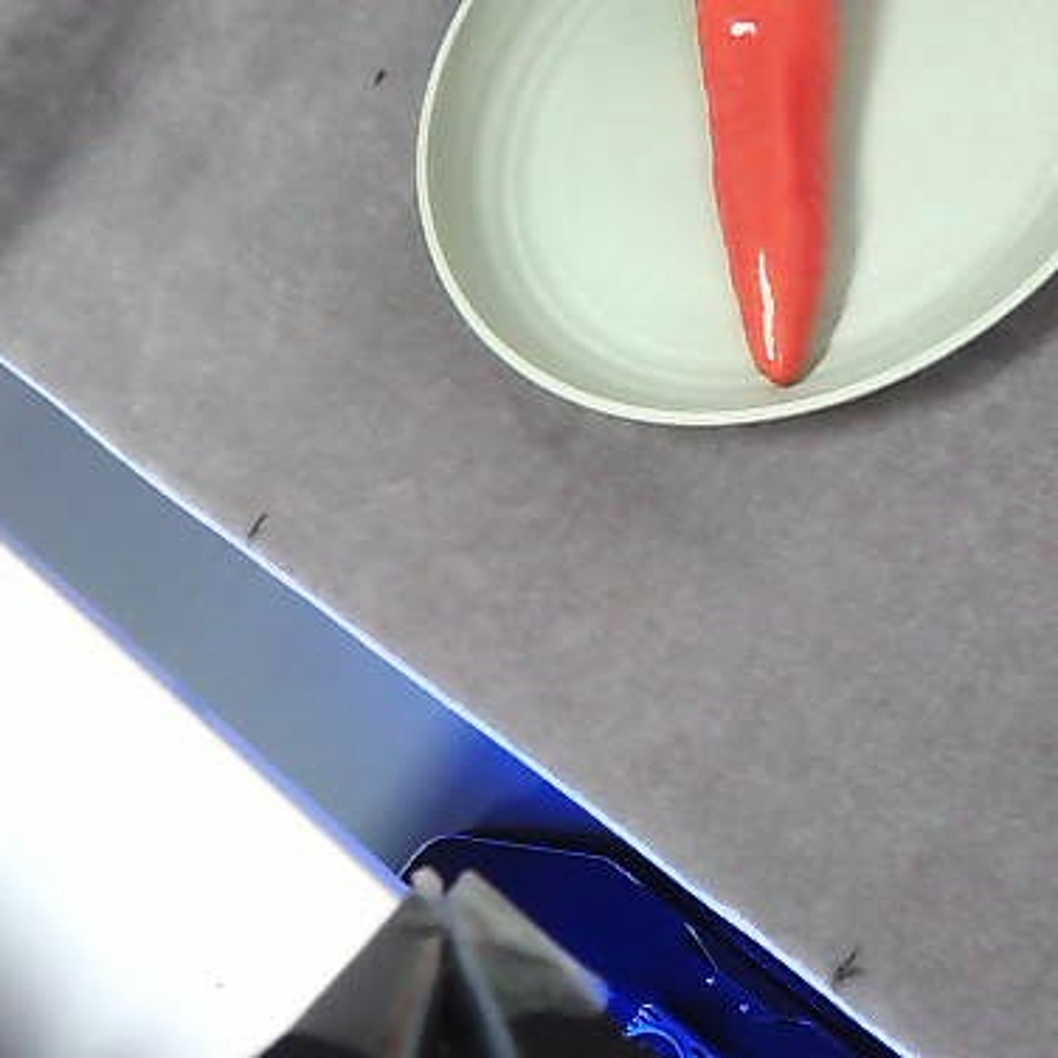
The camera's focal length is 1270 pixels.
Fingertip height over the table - 7.7 in
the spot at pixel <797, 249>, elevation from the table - 0.9 in
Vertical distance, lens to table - 12.7 in
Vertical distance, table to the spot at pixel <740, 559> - 0.0 in
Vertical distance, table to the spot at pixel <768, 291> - 0.8 in
